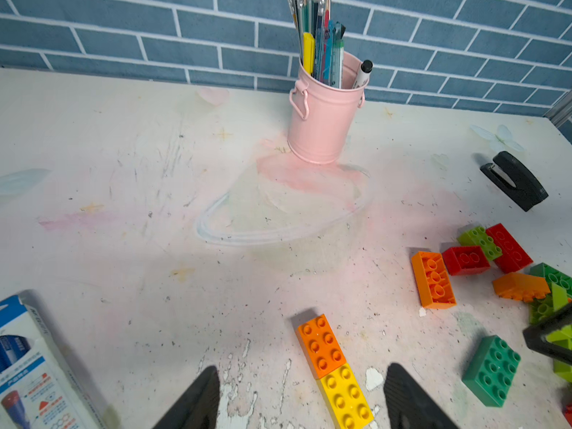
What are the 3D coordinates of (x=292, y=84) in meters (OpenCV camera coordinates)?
(0.015, -0.244, 0.506)

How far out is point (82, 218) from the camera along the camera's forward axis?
0.305m

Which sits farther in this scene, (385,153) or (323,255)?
(385,153)

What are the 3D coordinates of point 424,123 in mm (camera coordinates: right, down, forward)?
(284, -172, 489)

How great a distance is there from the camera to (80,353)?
23.1 centimetres

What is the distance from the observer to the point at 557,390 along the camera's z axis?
0.250m

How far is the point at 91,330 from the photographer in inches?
9.53

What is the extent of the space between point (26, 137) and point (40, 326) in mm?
263

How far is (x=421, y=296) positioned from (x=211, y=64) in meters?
0.498

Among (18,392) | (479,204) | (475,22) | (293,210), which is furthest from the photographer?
(475,22)

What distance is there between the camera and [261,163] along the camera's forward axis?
14.91 inches

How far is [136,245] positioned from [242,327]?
15.3 cm

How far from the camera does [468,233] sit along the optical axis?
331 millimetres

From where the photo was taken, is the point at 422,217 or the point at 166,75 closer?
the point at 422,217

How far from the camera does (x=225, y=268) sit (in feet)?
0.942

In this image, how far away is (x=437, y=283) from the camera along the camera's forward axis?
0.285 metres

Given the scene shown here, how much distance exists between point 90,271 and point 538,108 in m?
0.950

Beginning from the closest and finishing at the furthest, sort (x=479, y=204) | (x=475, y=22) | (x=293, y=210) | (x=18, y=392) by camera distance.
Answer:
1. (x=18, y=392)
2. (x=293, y=210)
3. (x=479, y=204)
4. (x=475, y=22)

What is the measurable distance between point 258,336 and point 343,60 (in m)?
0.350

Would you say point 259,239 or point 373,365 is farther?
point 259,239

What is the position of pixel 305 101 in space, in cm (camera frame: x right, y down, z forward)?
(2.6, -13.5, 32.3)

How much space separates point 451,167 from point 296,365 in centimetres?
41.5

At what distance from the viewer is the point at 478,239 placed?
32.6cm
